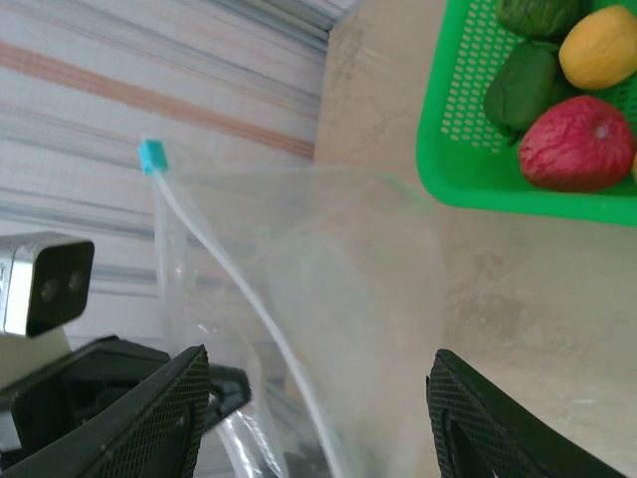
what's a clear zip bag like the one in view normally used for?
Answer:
It's used for storing things and keeping them sealed.
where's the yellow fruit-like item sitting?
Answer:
in the green basket
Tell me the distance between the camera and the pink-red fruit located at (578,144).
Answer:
0.272m
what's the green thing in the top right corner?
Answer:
It's a plastic basket with small holes in it.
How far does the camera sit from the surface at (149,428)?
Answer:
0.064m
